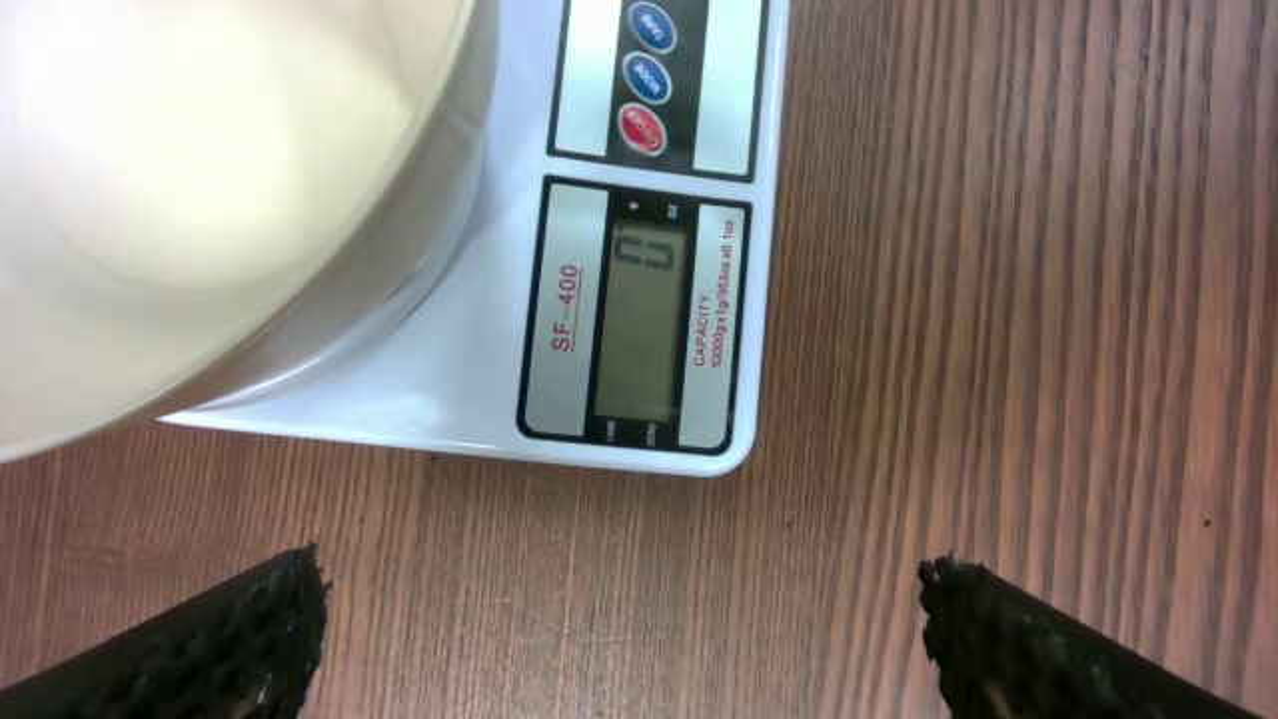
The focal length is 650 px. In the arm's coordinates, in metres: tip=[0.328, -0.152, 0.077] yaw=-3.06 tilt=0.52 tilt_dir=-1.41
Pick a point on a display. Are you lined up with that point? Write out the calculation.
Display: at (645, 266)
Going straight down, the gripper lands at: (652, 502)
Offset right in the picture ≈ -0.001 m
Offset up in the picture ≈ 0.063 m
Picture right, in the arm's axes = (cos(yaw), sin(yaw)) = (cos(-3.06), sin(-3.06)) = (-0.997, -0.082)
Picture up, in the arm's axes = (-sin(yaw), cos(yaw)) = (0.082, -0.997)
Move = offset right × picture right + offset up × picture up = -0.001 × (-0.997, -0.082) + 0.063 × (0.082, -0.997) = (0.006, -0.063) m
Target = tip + move = (0.328, -0.152) + (0.006, -0.063) = (0.334, -0.215) m
Distance to move = √(0.006² + (-0.063)²) = 0.063 m
Lined up (within 0.02 m)? 0.063 ≥ 0.02, so no
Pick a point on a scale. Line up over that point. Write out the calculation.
Scale: at (574, 356)
Going straight down, the gripper lands at: (652, 502)
Offset right in the picture ≈ -0.019 m
Offset up in the picture ≈ 0.040 m
Picture right, in the arm's axes = (cos(yaw), sin(yaw)) = (cos(-3.06), sin(-3.06)) = (-0.997, -0.082)
Picture up, in the arm's axes = (-sin(yaw), cos(yaw)) = (0.082, -0.997)
Move = offset right × picture right + offset up × picture up = -0.019 × (-0.997, -0.082) + 0.040 × (0.082, -0.997) = (0.022, -0.038) m
Target = tip + move = (0.328, -0.152) + (0.022, -0.038) = (0.350, -0.190) m
Distance to move = √(0.022² + (-0.038)²) = 0.044 m
Already lined up (within 0.02 m)? 0.044 ≥ 0.02, so no
